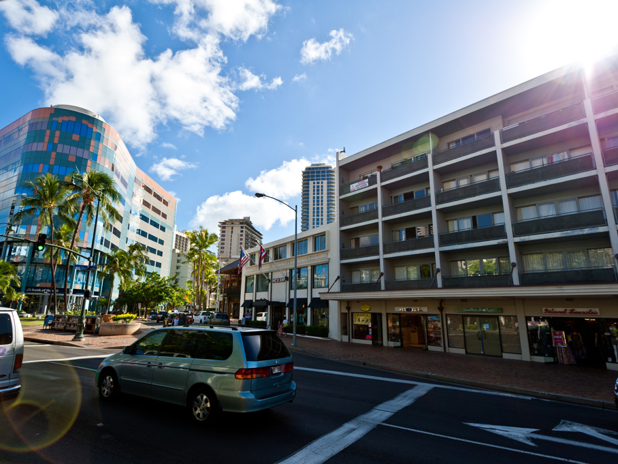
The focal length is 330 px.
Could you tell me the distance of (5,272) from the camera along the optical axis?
36.4 m

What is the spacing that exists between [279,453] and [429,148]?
26201 millimetres

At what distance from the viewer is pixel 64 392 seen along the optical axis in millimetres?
7568

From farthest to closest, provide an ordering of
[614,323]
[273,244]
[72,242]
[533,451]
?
[273,244], [72,242], [614,323], [533,451]

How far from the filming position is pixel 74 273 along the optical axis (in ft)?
173

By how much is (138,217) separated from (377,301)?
220 feet

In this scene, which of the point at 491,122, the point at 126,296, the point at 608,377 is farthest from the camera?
the point at 126,296

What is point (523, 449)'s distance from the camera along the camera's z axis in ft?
18.9

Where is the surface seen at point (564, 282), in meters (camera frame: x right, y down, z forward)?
(14.12, 2.80, 18.78)

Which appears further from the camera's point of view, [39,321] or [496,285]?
[39,321]

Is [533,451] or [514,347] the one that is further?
[514,347]

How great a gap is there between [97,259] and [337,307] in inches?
1897

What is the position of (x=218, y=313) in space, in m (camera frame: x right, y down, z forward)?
(-10.55, 9.46, 37.32)

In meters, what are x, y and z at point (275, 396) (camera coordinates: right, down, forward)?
(-0.64, 3.07, 6.08)

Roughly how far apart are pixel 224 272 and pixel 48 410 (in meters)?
58.0

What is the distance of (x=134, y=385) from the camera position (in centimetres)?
660

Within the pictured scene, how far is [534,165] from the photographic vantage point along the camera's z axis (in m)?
21.5

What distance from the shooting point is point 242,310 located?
4641 centimetres

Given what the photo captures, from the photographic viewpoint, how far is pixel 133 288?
5067cm

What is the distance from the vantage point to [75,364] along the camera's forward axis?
11752mm

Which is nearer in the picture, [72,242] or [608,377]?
[608,377]

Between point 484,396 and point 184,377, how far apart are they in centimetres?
894

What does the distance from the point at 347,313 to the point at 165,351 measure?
78.1ft
